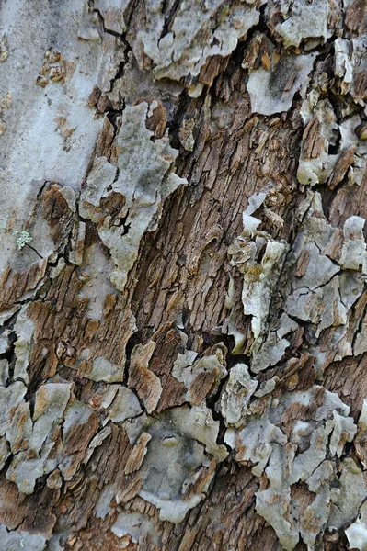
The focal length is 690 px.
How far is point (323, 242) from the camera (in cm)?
31.7
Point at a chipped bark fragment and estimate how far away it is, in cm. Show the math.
Position in the image: (144, 376)
Edges: (139, 344), (150, 412)
Apparent size = √((150 - 139)² + (412 - 344)²) = 69 px
True size ≈ 3.1 cm
Depth = focal length × true size / apparent size = 690 × 3.1 / 69 = 31.0 cm
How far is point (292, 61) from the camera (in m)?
0.32
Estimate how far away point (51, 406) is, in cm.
30.5
